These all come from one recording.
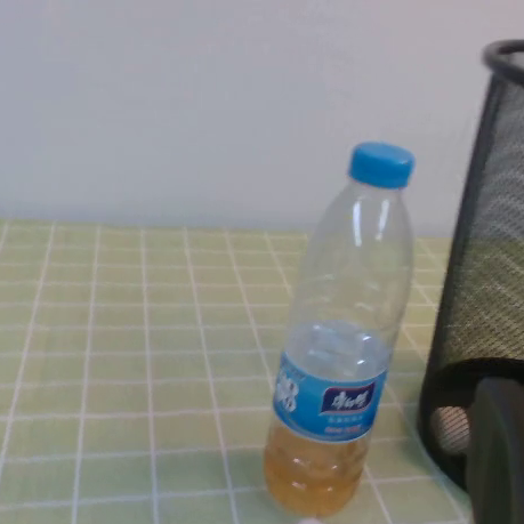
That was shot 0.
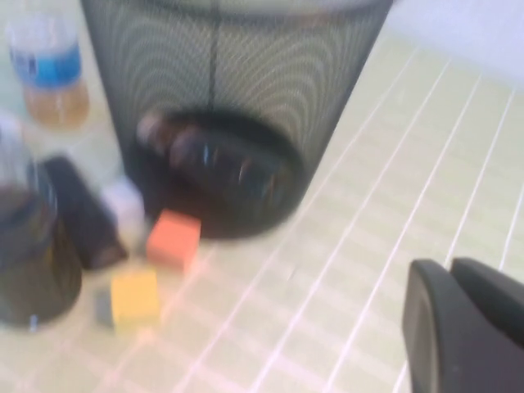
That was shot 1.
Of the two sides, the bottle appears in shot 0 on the right.
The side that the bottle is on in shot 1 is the left.
